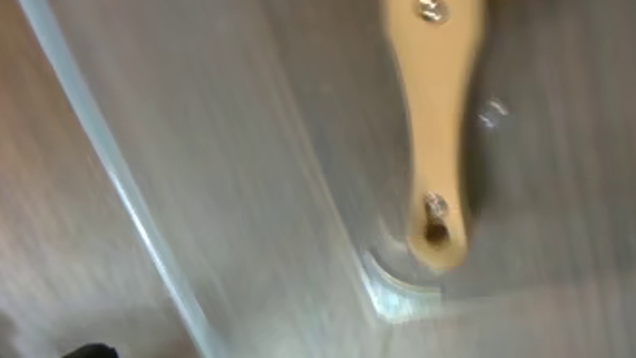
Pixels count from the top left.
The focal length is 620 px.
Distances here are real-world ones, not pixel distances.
<question>I'm wondering how far the spot at <232, 274> is from the spot at <267, 180>.</question>
<answer>2.1 inches</answer>
<question>which of the spot at <512, 113> and the spot at <405, 247> does the camera see from farther away</question>
<answer>The spot at <405, 247></answer>
<question>Checking: how far is the spot at <232, 274> from my camera right now?</question>
<answer>12.2 inches</answer>
<question>Estimate the distance from the camera to the spot at <52, 100>.</question>
<answer>11.7 inches</answer>
<question>In this picture, how far from the camera is the spot at <280, 274>?</question>
<answer>11.9 inches</answer>
<question>how far is it the spot at <52, 100> to the spot at <405, 247></question>
<answer>6.7 inches</answer>
<question>does the spot at <435, 90> sit closer to the lens than the spot at <267, 180> does
True or false?</question>
<answer>True</answer>
<question>Calculate the distance from the spot at <280, 274> to the spot at <512, 113>.</question>
<answer>5.2 inches</answer>
